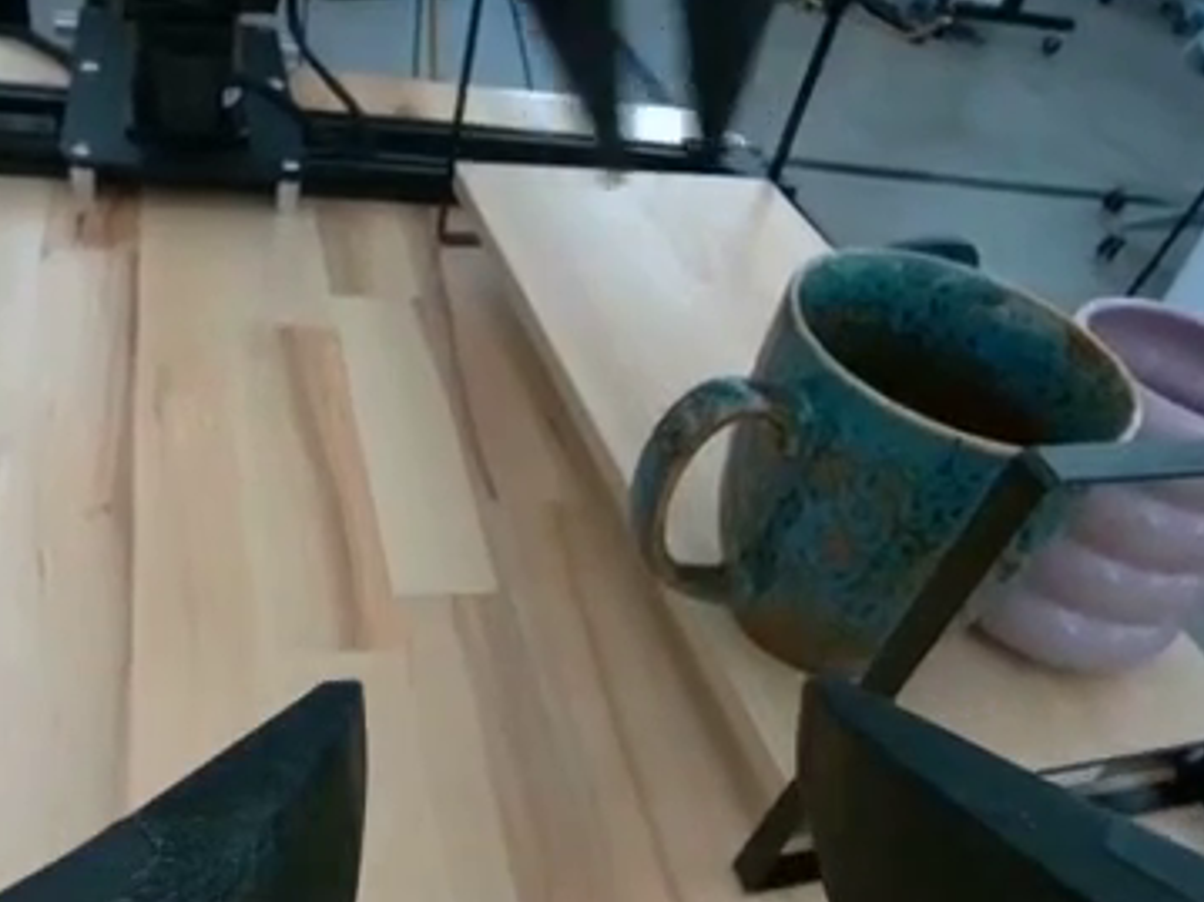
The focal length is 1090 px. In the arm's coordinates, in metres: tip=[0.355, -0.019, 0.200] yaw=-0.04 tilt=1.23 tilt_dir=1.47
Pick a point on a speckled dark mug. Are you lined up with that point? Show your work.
Speckled dark mug: pixel (927, 373)
Spot straight below the gripper: below the image
Offset right in the image ≈ 0.144 m
Offset up in the image ≈ 0.227 m
Image right, in the arm's axes = (cos(yaw), sin(yaw)) = (cos(-0.04), sin(-0.04)) = (0.999, -0.040)
Image up, in the arm's axes = (-sin(yaw), cos(yaw)) = (0.040, 0.999)
Move = offset right × image right + offset up × image up = 0.144 × (0.999, -0.040) + 0.227 × (0.040, 0.999) = (0.153, 0.221) m
Target = tip + move = (0.355, -0.019) + (0.153, 0.221) = (0.508, 0.202) m
Length of the move = √(0.153² + 0.221²) = 0.269 m
Lined up (within 0.02 m)? 0.269 ≥ 0.02, so no
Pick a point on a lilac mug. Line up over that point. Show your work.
Lilac mug: pixel (1091, 608)
Spot straight below the gripper: below the image
Offset right in the image ≈ 0.212 m
Offset up in the image ≈ 0.183 m
Image right, in the arm's axes = (cos(yaw), sin(yaw)) = (cos(-0.04), sin(-0.04)) = (0.999, -0.040)
Image up, in the arm's axes = (-sin(yaw), cos(yaw)) = (0.040, 0.999)
Move = offset right × image right + offset up × image up = 0.212 × (0.999, -0.040) + 0.183 × (0.040, 0.999) = (0.219, 0.174) m
Target = tip + move = (0.355, -0.019) + (0.219, 0.174) = (0.574, 0.155) m
Length of the move = √(0.219² + 0.174²) = 0.280 m
Lined up to begin with (within 0.02 m)? 0.280 ≥ 0.02, so no
